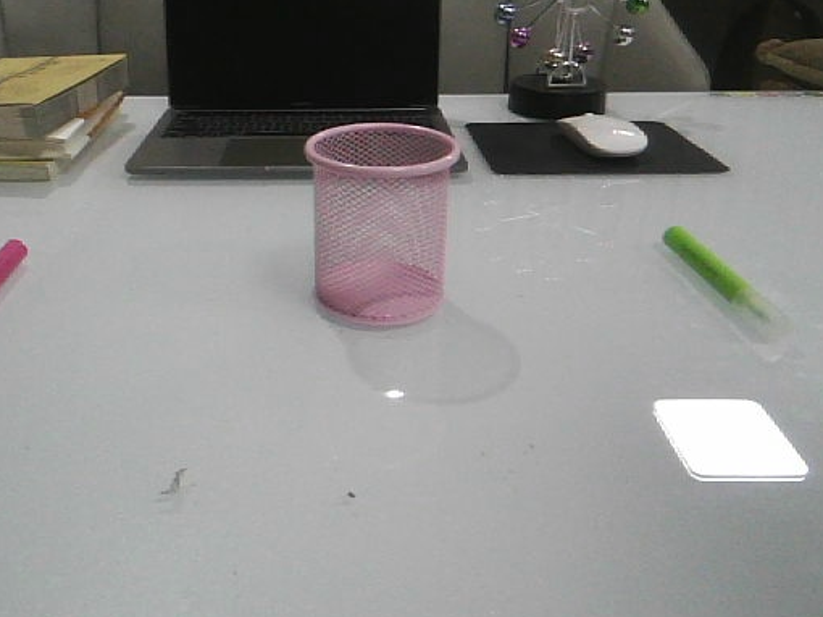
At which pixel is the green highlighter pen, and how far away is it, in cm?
(681, 243), 53.5 cm
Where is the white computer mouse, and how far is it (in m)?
(604, 134), 0.733 m
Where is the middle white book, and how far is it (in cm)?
(66, 141), 70.5 cm
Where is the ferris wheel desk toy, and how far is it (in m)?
(560, 91), 0.868 m
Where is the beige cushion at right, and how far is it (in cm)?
(785, 65), 164.3 cm
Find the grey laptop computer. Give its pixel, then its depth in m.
(284, 29), 0.869 m
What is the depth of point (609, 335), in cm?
46.0
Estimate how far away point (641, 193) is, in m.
0.67
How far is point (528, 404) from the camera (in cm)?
39.8
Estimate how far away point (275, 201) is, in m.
0.66
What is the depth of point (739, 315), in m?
0.47
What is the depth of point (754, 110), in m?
0.91
